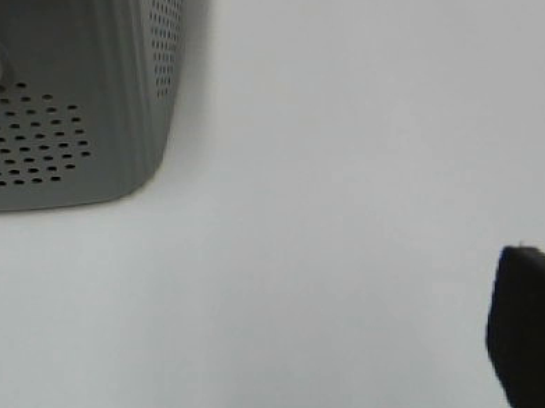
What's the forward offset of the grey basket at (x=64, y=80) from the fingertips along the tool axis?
22.0 centimeters more.
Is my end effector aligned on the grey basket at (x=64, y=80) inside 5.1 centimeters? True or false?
false
